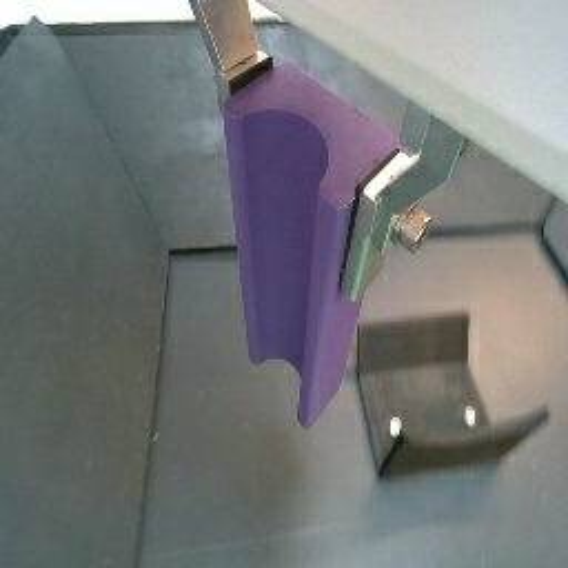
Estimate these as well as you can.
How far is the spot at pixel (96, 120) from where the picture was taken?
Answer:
approx. 0.403 m
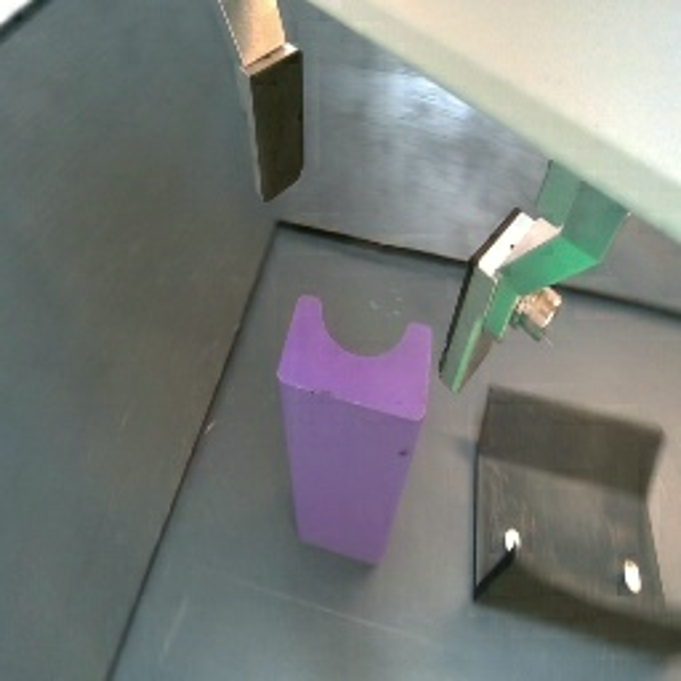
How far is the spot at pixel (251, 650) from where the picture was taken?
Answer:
approx. 0.254 m
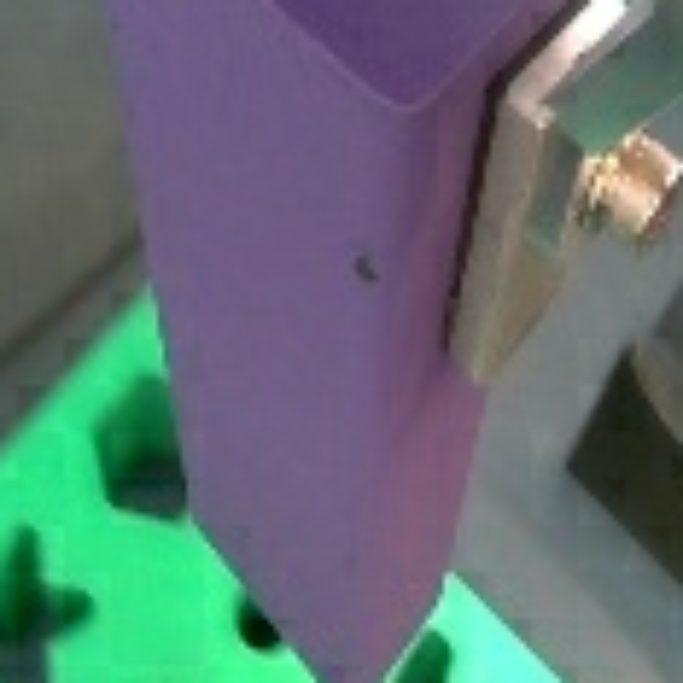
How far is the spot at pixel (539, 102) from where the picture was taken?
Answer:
approx. 0.110 m
